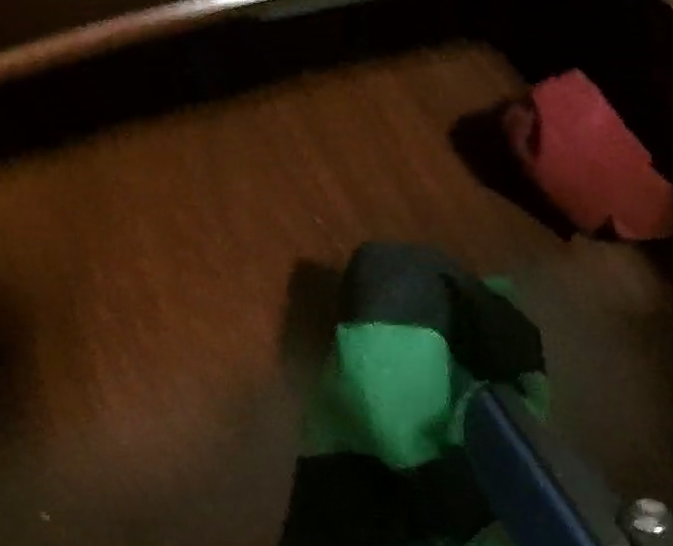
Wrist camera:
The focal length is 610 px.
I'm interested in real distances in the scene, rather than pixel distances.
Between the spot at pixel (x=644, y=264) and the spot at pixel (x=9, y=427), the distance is 24.6 cm.
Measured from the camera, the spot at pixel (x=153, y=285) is 20.7 cm away.
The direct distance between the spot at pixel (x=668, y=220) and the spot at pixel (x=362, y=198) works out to 13.1 cm.
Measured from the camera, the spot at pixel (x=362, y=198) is 23.2 cm away.
